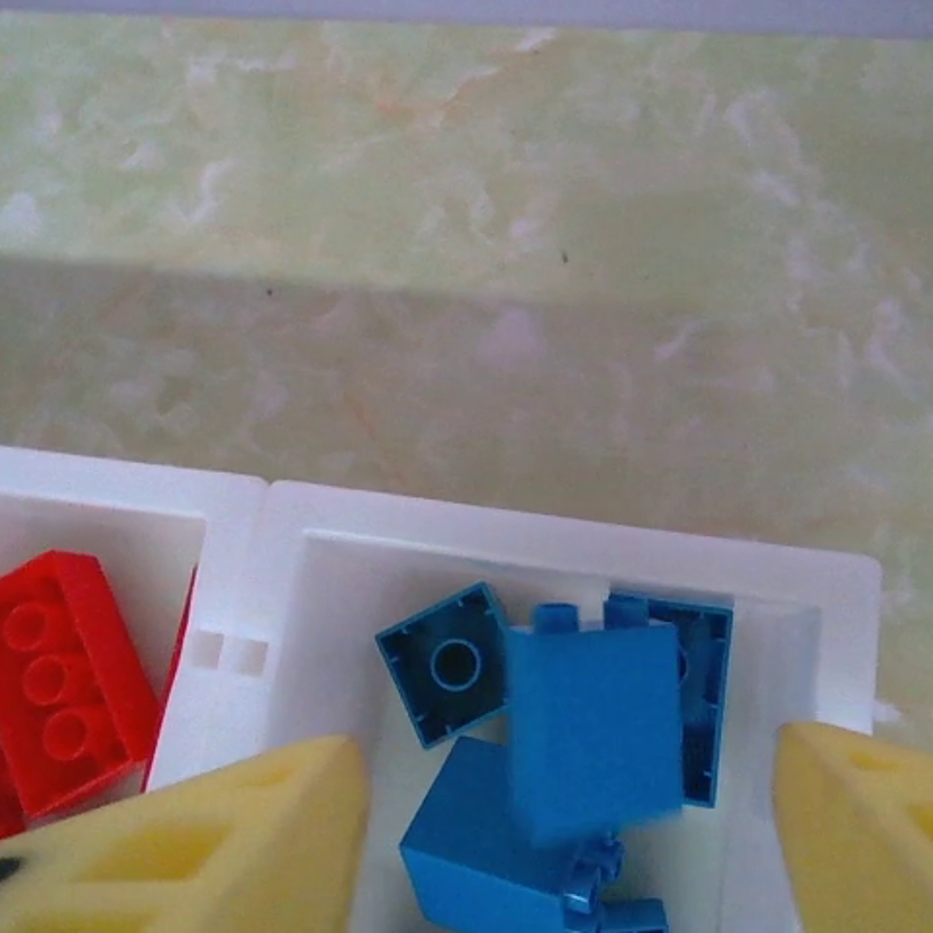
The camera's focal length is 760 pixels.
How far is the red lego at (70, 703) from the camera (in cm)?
21.0
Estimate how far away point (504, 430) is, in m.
0.233
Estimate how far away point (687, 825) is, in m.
0.202
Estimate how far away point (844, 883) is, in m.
0.073
